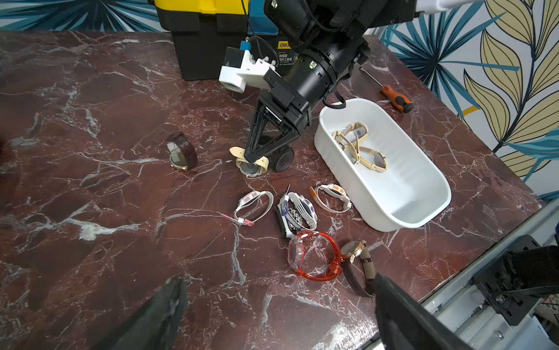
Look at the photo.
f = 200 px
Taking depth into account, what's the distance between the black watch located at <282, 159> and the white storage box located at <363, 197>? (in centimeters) ~14.4 centimeters
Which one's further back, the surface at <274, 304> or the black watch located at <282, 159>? the black watch located at <282, 159>
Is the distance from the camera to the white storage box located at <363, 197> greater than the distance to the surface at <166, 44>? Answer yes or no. no
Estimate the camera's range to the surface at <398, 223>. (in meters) ~0.281 meters
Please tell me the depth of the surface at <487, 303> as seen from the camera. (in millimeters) ~313 millimeters
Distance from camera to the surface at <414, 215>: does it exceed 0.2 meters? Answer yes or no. yes
